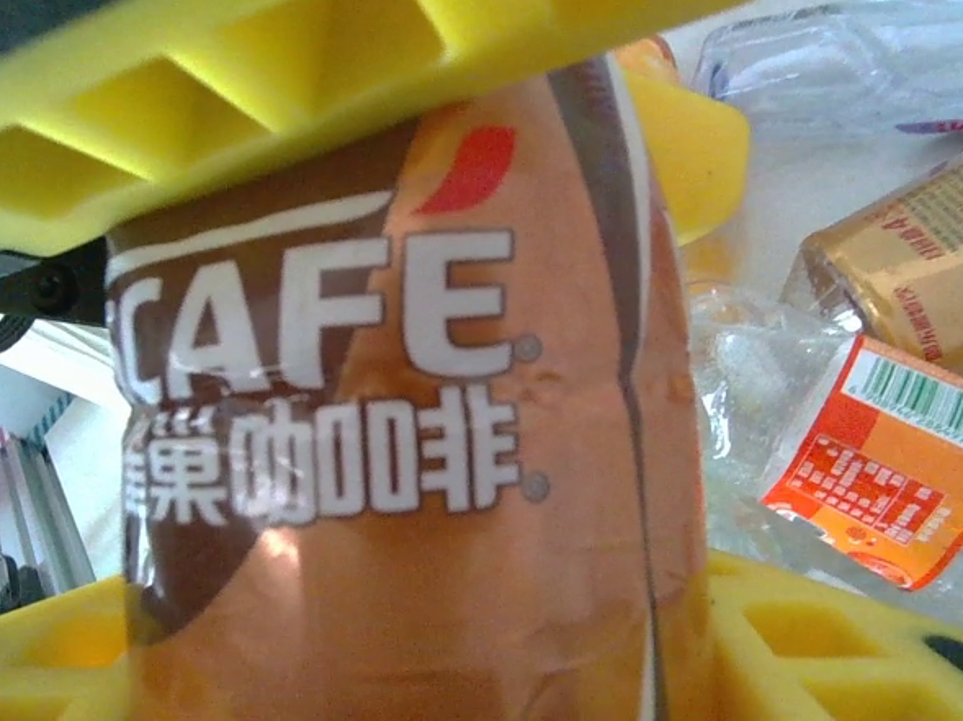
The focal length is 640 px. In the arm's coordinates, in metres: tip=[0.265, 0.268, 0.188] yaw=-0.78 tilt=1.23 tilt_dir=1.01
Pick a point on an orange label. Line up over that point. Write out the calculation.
Orange label: at (873, 476)
Going straight down, the gripper lands at: (442, 573)
Error right in the image ≈ 0.065 m
Error up in the image ≈ 0.042 m
Image right, in the arm's axes = (cos(yaw), sin(yaw)) = (cos(-0.78), sin(-0.78)) = (0.711, -0.703)
Image up, in the arm's axes = (-sin(yaw), cos(yaw)) = (0.703, 0.711)
Move = error right × image right + error up × image up = 0.065 × (0.711, -0.703) + 0.042 × (0.703, 0.711) = (0.076, -0.016) m
Target = tip + move = (0.265, 0.268) + (0.076, -0.016) = (0.341, 0.252) m
Length of the move = √(0.076² + (-0.016)²) = 0.078 m
Lined up to begin with (within 0.02 m)? 0.078 ≥ 0.02, so no
